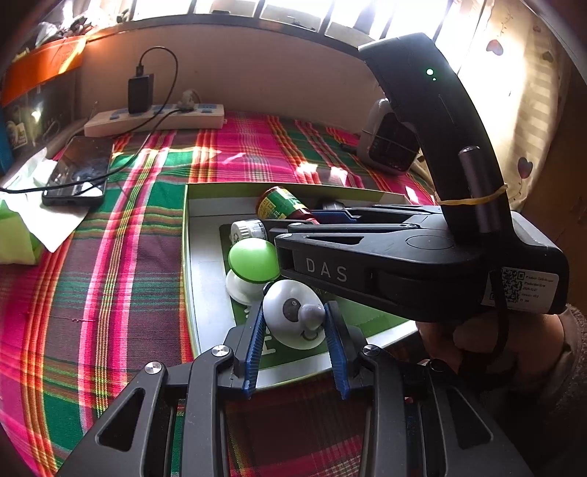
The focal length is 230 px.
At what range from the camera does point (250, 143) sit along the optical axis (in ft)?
1.02

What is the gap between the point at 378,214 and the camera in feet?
0.48

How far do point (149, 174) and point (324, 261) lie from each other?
8.90 inches

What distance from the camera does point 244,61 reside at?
33.1 cm

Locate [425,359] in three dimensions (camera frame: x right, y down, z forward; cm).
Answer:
(11.2, 9.4, 15.2)

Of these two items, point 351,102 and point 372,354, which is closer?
point 372,354

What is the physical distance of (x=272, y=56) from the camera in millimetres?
335

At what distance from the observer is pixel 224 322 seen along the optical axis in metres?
0.13

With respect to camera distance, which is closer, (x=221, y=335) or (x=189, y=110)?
(x=221, y=335)

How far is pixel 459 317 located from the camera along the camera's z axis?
0.05m

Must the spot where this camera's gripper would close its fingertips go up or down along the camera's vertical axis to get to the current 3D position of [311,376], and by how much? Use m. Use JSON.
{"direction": "down", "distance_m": 0.024}

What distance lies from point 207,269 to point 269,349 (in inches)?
2.77

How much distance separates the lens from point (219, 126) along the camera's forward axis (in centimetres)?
31.7

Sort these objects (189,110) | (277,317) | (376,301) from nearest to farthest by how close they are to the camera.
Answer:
(376,301)
(277,317)
(189,110)

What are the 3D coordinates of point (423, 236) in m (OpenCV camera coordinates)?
(0.047, -0.005, 0.072)

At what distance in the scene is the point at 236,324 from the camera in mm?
134

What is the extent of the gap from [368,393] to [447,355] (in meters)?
0.06

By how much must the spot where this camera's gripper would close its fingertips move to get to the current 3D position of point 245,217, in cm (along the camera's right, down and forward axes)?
(-4.2, -6.3, 6.5)

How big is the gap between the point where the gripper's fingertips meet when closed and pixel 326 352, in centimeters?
4.1

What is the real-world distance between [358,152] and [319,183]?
0.510 feet

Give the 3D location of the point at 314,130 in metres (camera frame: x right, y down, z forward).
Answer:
(0.045, -0.251, 0.431)

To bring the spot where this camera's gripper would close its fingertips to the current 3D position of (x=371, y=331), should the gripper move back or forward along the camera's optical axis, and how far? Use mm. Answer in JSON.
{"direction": "forward", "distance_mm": 27}

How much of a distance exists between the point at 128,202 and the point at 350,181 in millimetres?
281

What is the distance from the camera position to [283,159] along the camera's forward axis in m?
0.30

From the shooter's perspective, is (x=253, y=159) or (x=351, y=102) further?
(x=351, y=102)

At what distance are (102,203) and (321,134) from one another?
41.5cm

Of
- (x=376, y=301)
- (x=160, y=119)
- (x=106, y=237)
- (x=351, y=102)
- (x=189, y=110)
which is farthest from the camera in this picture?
(x=351, y=102)
